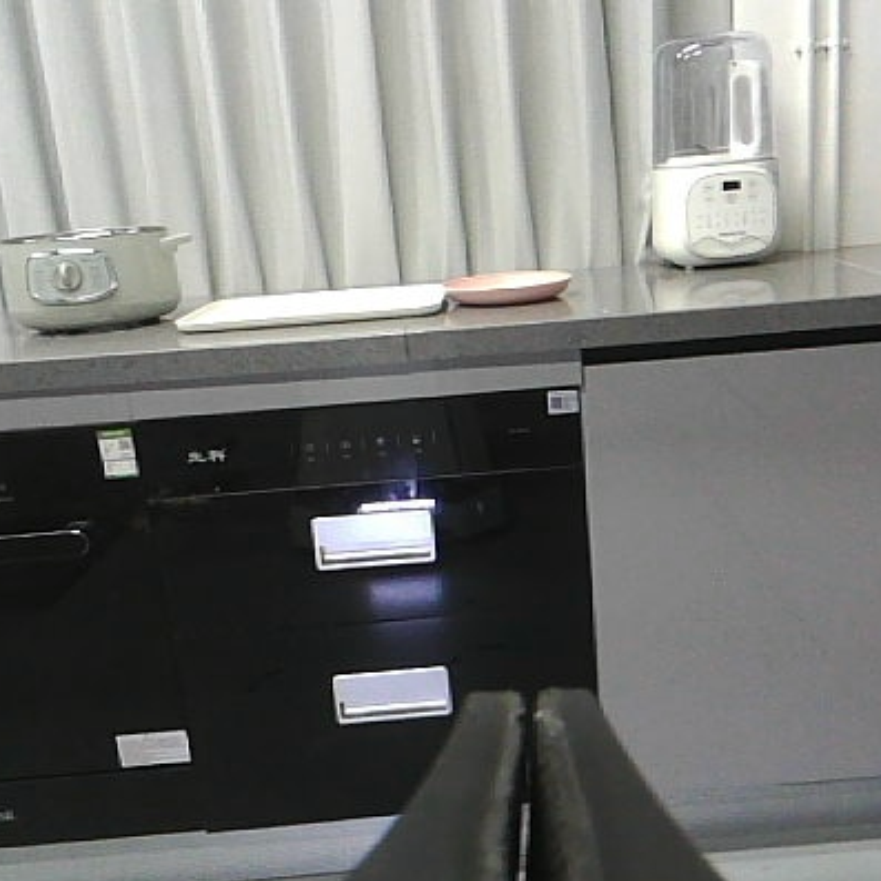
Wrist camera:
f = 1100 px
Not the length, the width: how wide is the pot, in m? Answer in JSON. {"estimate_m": 0.14}
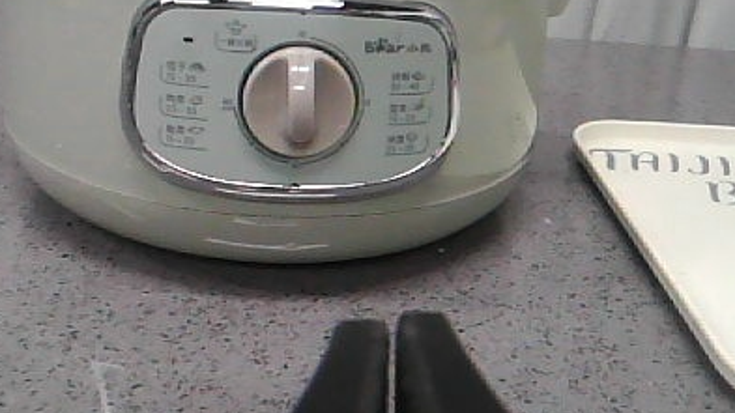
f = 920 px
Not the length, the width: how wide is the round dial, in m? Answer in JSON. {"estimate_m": 0.04}
